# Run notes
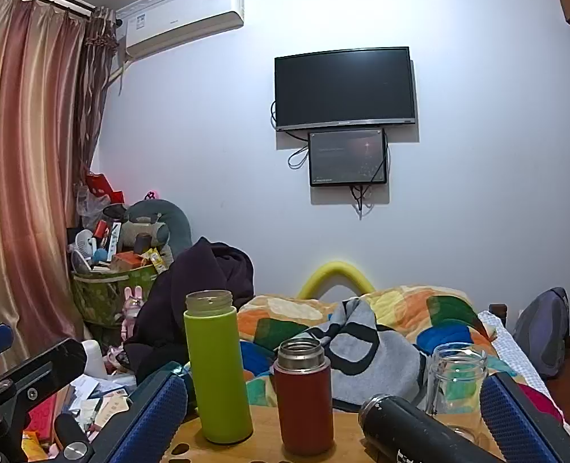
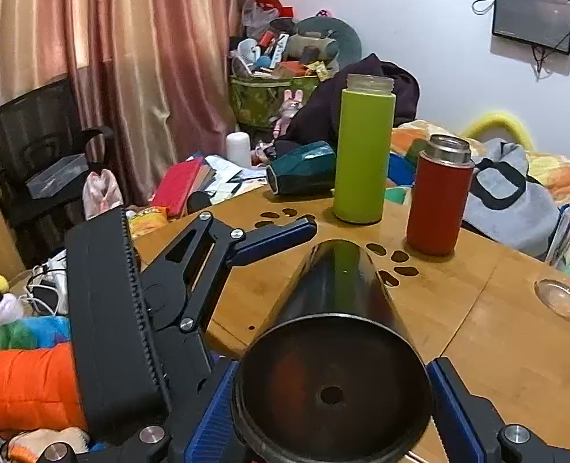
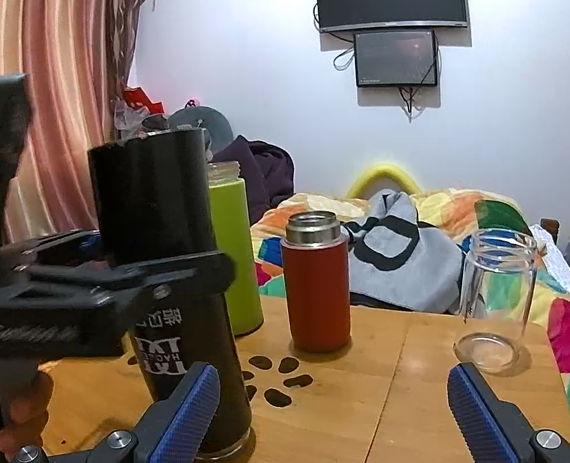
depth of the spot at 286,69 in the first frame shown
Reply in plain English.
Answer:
The spot at 286,69 in the first frame shown sits about 1.80 meters away.
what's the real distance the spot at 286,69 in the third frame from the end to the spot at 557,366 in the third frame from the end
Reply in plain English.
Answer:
The distance is about 2.13 meters.
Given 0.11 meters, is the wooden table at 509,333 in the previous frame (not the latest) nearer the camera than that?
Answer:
No
